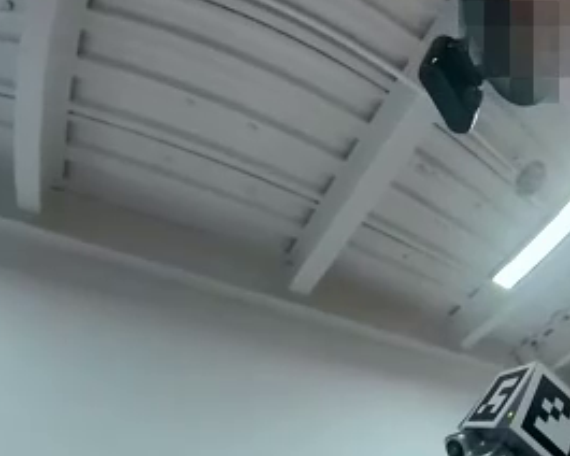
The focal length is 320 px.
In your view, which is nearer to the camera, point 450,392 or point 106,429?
point 106,429

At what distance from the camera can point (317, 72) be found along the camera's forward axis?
158.0cm

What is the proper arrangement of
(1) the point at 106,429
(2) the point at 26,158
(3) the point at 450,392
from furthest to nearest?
1. (3) the point at 450,392
2. (2) the point at 26,158
3. (1) the point at 106,429

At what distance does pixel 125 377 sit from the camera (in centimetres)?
126.9

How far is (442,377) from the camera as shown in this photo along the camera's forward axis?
6.950 ft

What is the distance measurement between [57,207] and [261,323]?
1422 mm

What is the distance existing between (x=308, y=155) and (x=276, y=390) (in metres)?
1.277

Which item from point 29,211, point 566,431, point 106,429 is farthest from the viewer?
point 29,211

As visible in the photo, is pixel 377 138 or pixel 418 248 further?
pixel 418 248

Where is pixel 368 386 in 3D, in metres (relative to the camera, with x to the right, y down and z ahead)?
(0.528, 0.959, 1.789)

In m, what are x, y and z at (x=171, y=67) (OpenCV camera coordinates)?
(-0.546, -0.803, 1.534)

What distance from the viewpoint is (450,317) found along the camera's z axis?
8.307 ft

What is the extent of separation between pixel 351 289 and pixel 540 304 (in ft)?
6.331

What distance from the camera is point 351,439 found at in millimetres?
1447

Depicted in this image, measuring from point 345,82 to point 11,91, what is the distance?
5.847ft

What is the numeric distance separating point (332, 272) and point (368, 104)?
110.4 centimetres

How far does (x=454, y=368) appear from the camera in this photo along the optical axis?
2257 mm

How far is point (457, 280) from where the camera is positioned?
229.3 centimetres

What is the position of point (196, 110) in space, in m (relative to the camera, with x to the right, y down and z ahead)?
(-0.446, -0.613, 1.657)

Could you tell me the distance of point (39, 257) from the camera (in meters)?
1.574

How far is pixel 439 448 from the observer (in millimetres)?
1598

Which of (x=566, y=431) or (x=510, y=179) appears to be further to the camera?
(x=510, y=179)

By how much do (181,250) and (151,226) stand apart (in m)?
0.255
